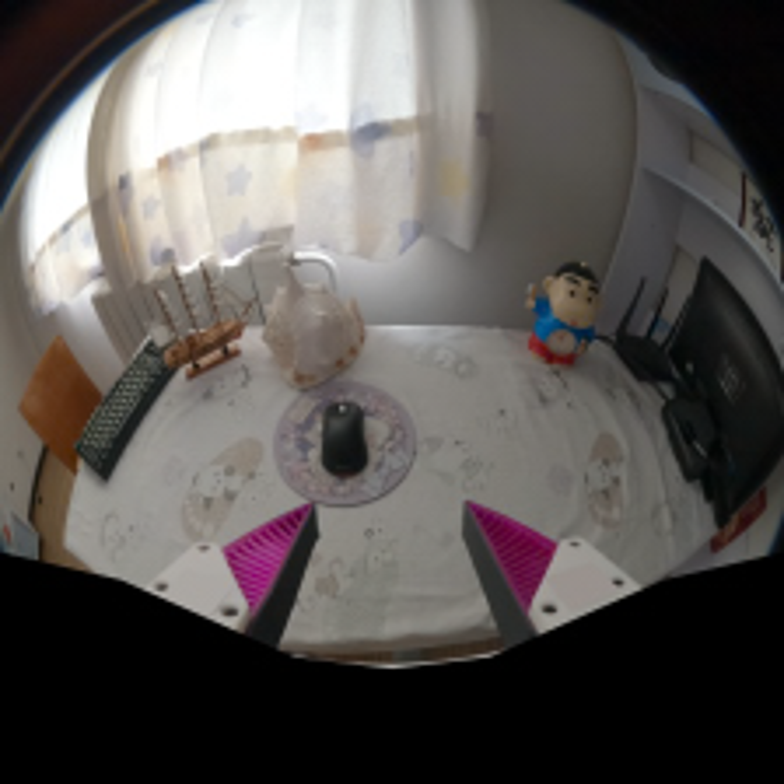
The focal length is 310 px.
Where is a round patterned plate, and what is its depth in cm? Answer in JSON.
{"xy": [390, 435], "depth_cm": 47.7}
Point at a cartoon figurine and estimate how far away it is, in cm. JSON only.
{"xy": [568, 302], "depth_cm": 48.2}
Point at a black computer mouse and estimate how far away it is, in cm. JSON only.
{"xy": [344, 446], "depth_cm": 42.9}
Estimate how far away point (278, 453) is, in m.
0.444
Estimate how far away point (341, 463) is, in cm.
42.3
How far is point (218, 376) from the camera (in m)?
0.541
